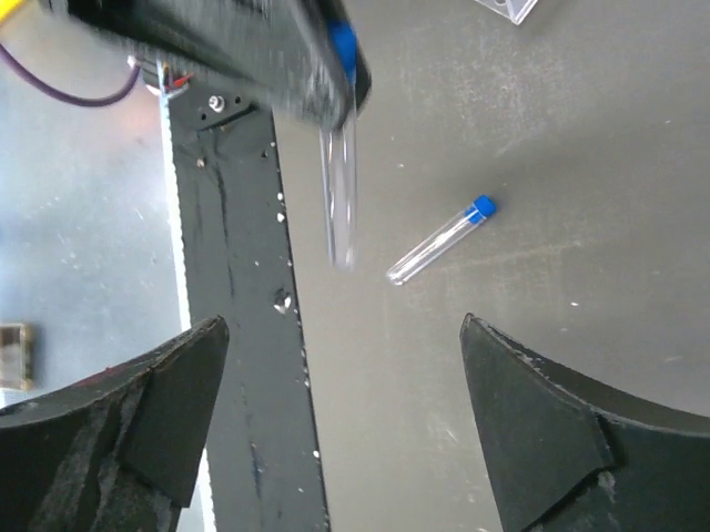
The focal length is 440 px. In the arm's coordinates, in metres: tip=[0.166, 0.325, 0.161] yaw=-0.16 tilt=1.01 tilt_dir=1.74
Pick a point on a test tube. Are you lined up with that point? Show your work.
Test tube: at (482, 210)
Spot straight below the gripper: (451, 312)
Error right in the image ~ 0.022 m
Error up in the image ~ 0.064 m
Image right, in the arm's axes = (cos(yaw), sin(yaw)) = (cos(-0.16), sin(-0.16)) = (0.987, -0.159)
Image up, in the arm's axes = (-sin(yaw), cos(yaw)) = (0.159, 0.987)
Move = error right * image right + error up * image up = 0.022 * (0.987, -0.159) + 0.064 * (0.159, 0.987) = (0.032, 0.060) m
New position = tip + move = (0.166, 0.325) + (0.032, 0.060) = (0.198, 0.385) m
Length of the move = sqrt(0.032**2 + 0.060**2) = 0.068 m
Lined up (within 0.02 m)? 0.068 >= 0.02, so no
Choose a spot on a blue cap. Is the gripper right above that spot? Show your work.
Blue cap: at (344, 38)
Spot straight below the gripper: (451, 312)
Error right in the image ~ 0.012 m, ignoring height (the point only appears left of the landing spot because of the viewpoint)
Error up in the image ~ 0.086 m
Image right, in the arm's axes = (cos(yaw), sin(yaw)) = (cos(-0.16), sin(-0.16)) = (0.987, -0.159)
Image up, in the arm's axes = (-sin(yaw), cos(yaw)) = (0.159, 0.987)
Move = error right * image right + error up * image up = 0.012 * (0.987, -0.159) + 0.086 * (0.159, 0.987) = (0.026, 0.083) m
New position = tip + move = (0.166, 0.325) + (0.026, 0.083) = (0.192, 0.408) m
Length of the move = sqrt(0.026**2 + 0.083**2) = 0.087 m
Lined up (within 0.02 m)? 0.087 >= 0.02, so no
